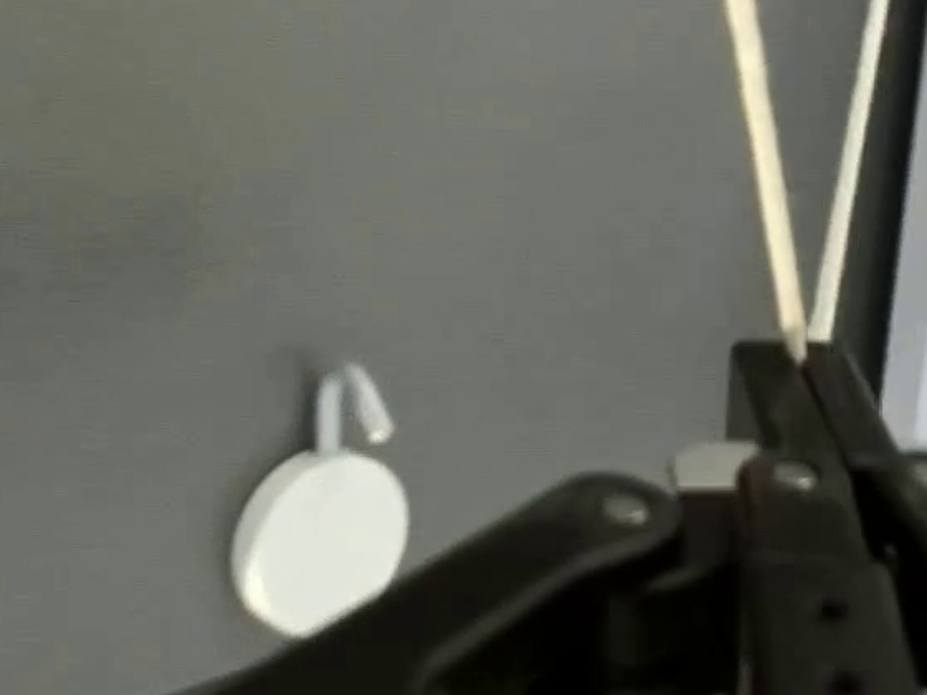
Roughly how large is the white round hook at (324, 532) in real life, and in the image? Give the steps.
Physical size ≈ 4.2 cm
Edge pixels: (270, 626), (390, 420)
Apparent size = √((390 − 270)² + (626 − 420)²) = 238 px
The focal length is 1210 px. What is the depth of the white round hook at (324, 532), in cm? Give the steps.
Depth = focal length × physical size / apparent size = 1210 × 4.2 / 238 = 21.4 cm
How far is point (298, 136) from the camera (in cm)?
20.9
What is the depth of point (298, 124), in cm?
20.9
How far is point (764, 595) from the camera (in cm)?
9.9
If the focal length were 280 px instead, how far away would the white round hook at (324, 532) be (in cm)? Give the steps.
Depth = focal length × physical size / apparent size = 280 × 4.2 / 238 = 4.9 cm
